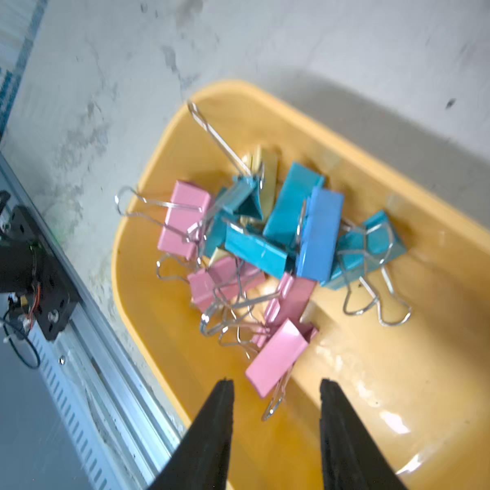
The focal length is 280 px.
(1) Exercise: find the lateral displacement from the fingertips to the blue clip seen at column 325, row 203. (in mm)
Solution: 28 mm right
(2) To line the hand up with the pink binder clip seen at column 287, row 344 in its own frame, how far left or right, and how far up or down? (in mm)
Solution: 6 mm right, 46 mm down
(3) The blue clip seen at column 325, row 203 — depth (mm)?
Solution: About 161 mm
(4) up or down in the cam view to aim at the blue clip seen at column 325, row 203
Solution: Up
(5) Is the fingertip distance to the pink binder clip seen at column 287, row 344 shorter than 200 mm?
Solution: Yes
